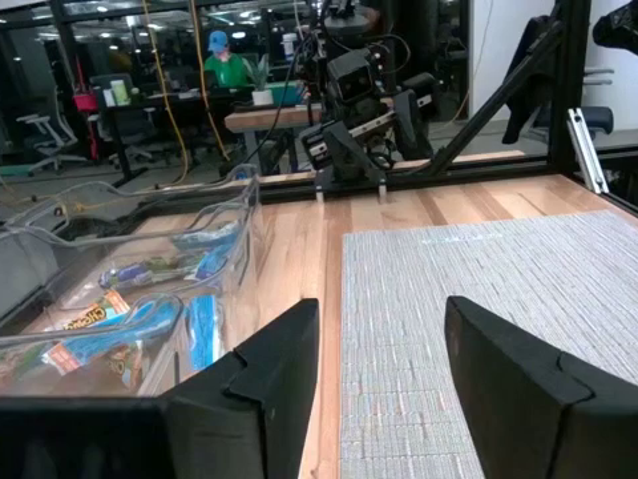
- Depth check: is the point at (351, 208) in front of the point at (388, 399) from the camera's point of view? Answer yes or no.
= No.
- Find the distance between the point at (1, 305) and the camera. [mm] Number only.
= 481
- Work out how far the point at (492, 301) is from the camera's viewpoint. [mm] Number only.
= 401
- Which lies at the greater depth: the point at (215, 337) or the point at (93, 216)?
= point at (93, 216)
